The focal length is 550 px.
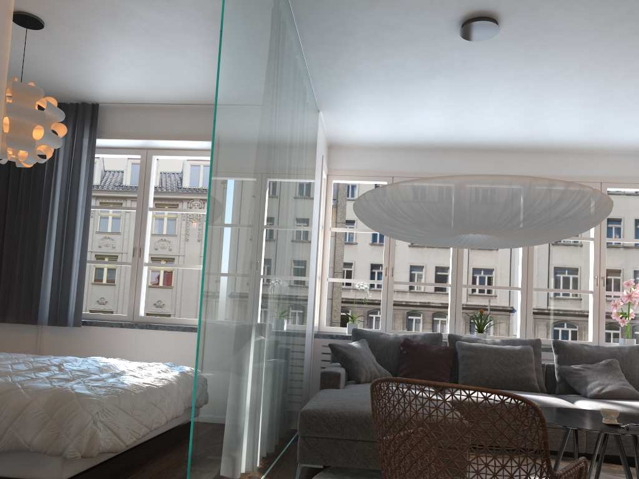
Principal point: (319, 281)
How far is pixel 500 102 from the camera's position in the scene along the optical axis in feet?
14.8

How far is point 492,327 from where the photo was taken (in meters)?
56.3

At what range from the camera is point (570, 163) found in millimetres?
5574

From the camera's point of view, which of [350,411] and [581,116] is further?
[581,116]

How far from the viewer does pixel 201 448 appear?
6.53 ft

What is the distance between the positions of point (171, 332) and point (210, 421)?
2.93 m

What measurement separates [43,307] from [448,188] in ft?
12.7

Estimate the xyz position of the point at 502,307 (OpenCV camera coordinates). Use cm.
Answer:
(1856, 273, 5610)

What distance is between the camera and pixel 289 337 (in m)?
3.88

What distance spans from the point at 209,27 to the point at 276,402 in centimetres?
247

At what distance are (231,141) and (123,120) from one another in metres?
3.38

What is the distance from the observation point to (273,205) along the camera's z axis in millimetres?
3070

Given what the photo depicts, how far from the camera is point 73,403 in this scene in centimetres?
241

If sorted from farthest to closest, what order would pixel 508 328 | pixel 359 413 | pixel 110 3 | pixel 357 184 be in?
pixel 357 184, pixel 508 328, pixel 110 3, pixel 359 413

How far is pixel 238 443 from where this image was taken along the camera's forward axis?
2.53 meters

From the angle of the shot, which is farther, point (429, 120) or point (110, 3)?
point (429, 120)

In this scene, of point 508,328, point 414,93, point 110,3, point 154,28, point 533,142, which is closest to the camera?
point 110,3

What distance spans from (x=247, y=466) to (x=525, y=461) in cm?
220

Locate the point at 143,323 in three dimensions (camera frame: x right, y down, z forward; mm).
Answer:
(-1650, 397, 5166)

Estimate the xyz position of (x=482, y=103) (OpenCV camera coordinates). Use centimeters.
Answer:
(134, -147, 455)

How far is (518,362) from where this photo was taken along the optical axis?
467cm

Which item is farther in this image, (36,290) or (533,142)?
(533,142)

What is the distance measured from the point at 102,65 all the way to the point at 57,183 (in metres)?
1.27
